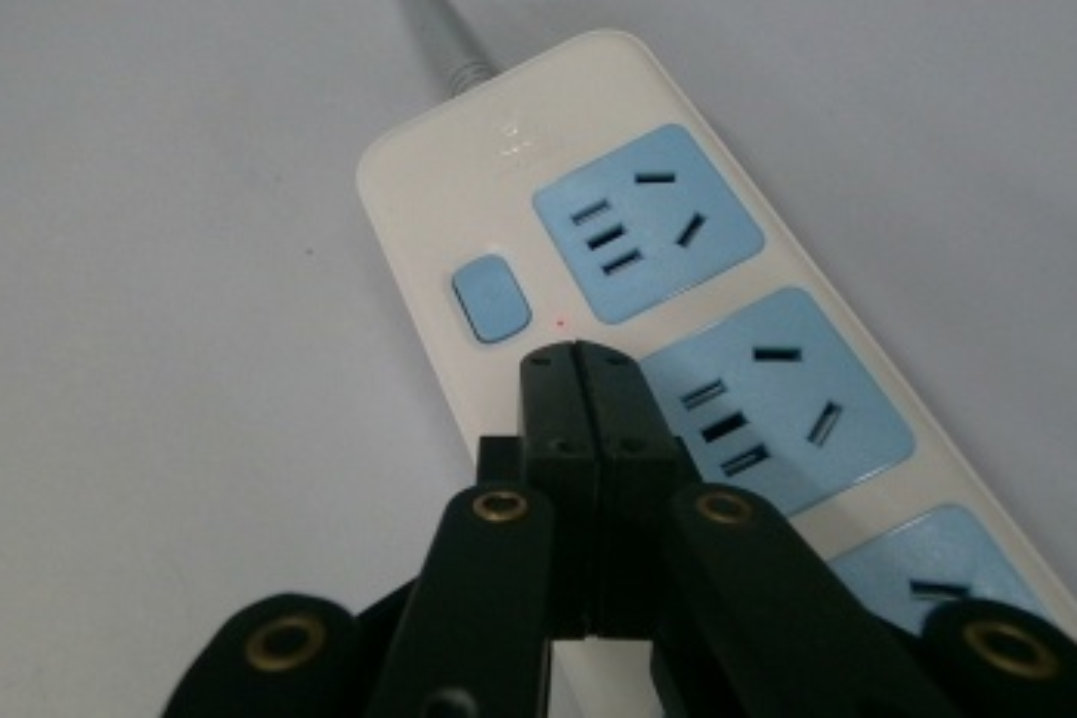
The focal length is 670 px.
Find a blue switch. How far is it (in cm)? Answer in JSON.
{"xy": [490, 301], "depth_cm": 12.8}
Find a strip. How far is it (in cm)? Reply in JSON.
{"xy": [468, 177], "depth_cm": 14.0}
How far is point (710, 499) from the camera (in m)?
0.072
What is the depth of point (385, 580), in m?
0.138
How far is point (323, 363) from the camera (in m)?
0.159
